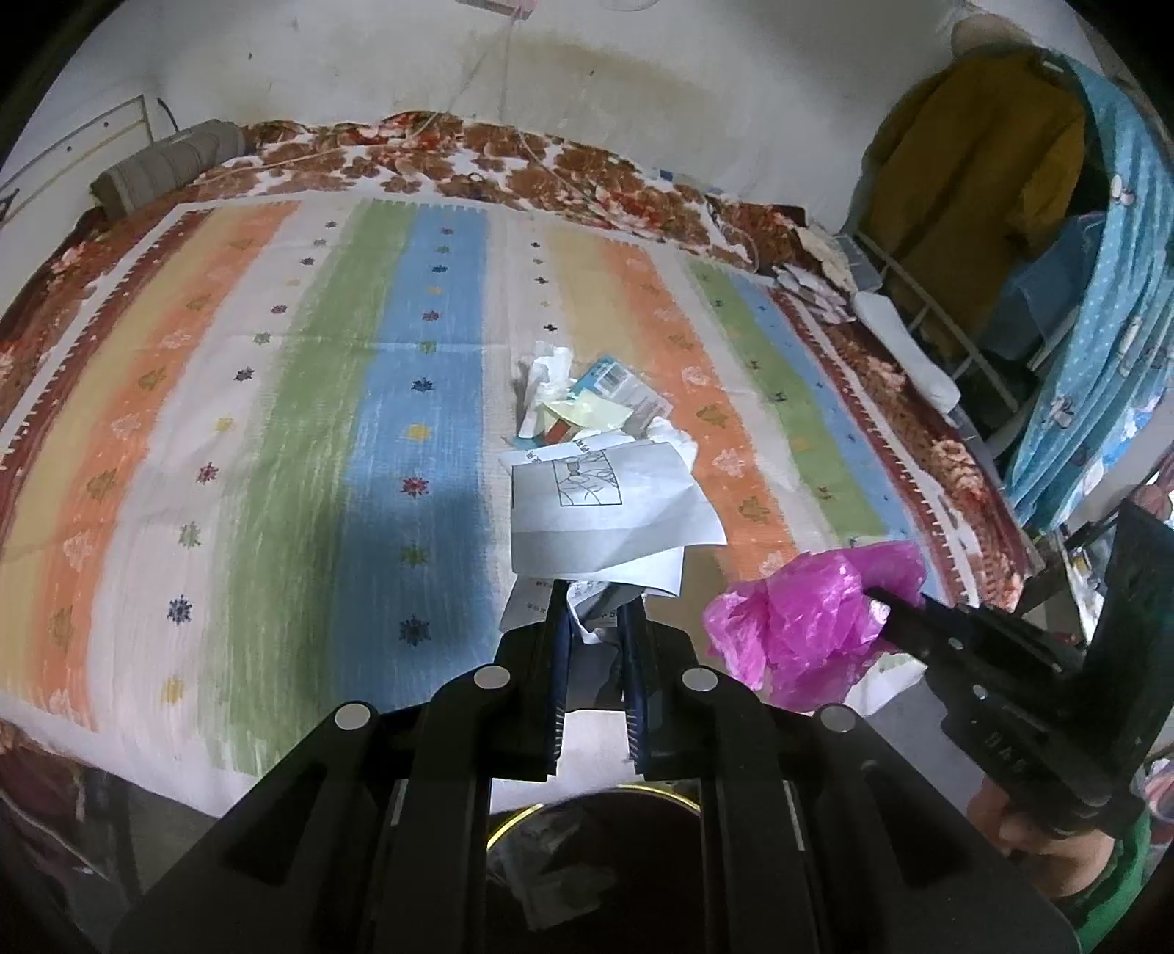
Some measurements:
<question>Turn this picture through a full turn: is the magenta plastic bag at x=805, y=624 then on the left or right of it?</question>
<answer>right</answer>
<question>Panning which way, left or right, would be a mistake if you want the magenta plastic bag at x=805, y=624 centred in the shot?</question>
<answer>left</answer>
